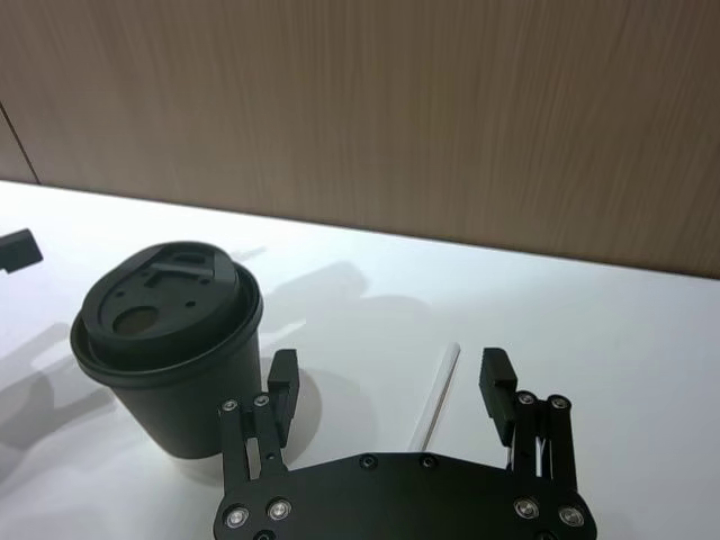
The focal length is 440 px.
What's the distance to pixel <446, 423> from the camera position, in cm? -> 27.2cm
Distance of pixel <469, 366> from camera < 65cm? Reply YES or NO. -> YES
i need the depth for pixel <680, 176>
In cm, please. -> 33.7cm
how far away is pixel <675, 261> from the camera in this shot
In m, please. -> 0.378m
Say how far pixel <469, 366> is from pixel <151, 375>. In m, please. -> 0.208m
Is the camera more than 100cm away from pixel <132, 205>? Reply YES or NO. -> NO
